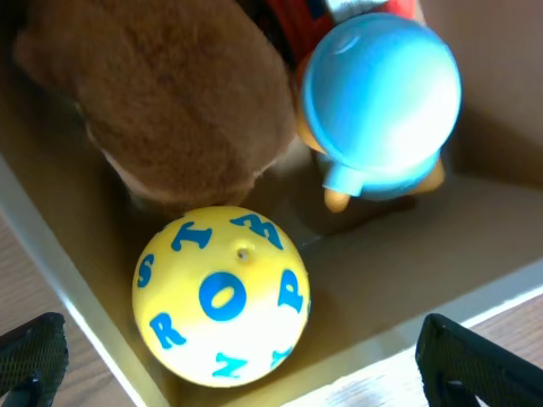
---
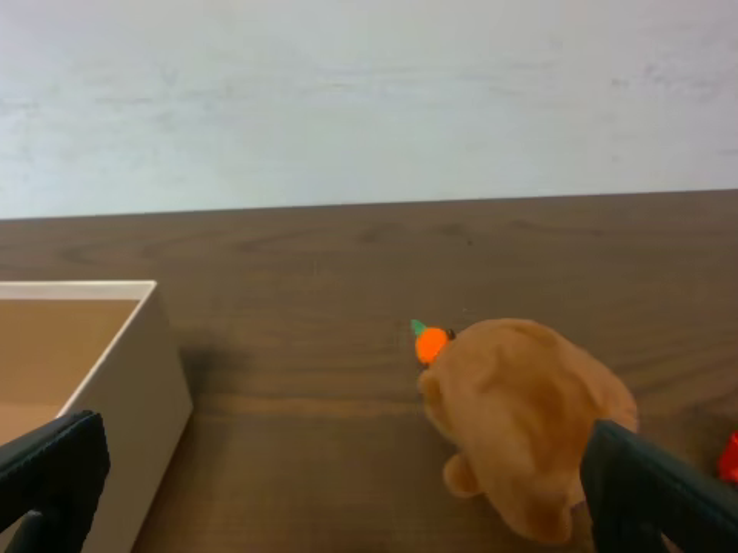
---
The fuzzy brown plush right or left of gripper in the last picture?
right
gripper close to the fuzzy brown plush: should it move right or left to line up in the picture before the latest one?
left
